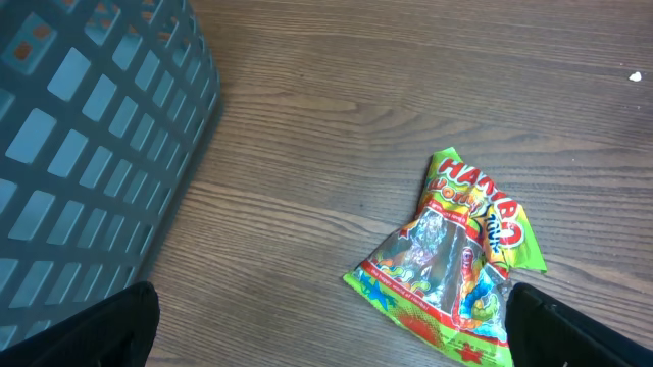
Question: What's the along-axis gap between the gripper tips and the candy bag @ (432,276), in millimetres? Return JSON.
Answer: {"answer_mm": 135}

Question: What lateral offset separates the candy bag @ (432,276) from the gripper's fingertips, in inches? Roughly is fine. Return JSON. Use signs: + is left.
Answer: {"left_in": -3}

